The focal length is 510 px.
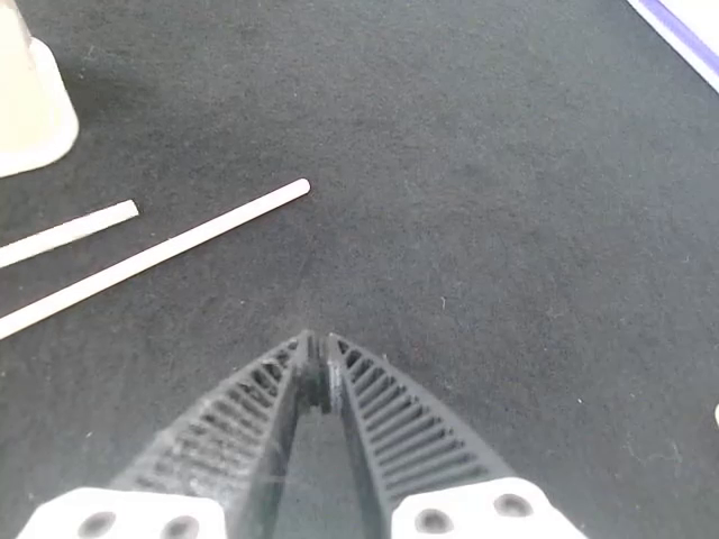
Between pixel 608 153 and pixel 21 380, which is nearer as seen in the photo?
pixel 21 380

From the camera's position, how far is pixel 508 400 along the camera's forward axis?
173mm

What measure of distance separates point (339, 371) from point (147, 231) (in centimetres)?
10.3

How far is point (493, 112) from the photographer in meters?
0.220

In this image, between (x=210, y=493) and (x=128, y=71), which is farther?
(x=128, y=71)

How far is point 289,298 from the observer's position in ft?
0.590

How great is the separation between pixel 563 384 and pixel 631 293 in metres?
0.048

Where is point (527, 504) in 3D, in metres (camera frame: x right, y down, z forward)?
(0.026, 0.037, 0.077)

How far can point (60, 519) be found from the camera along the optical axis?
0.071 metres

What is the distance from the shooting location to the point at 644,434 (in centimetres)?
17.3

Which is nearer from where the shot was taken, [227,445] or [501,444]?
[227,445]

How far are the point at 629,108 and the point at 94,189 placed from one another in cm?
22.5

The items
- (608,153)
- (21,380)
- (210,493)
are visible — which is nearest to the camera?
(210,493)

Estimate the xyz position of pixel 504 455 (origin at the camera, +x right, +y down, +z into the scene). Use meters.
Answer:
(0.049, 0.063, 0.167)

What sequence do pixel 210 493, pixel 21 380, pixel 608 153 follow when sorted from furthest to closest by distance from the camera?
pixel 608 153 > pixel 21 380 > pixel 210 493

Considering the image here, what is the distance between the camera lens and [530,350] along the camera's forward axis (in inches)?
7.13

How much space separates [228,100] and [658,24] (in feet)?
0.693

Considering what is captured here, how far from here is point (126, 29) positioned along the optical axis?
220 mm

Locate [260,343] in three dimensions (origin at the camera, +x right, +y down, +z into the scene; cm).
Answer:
(-3.1, 2.7, 17.3)

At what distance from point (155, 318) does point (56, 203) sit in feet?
0.190

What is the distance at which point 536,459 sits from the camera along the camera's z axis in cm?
16.7

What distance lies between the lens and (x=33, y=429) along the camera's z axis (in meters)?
0.155

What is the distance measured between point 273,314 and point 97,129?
0.102m
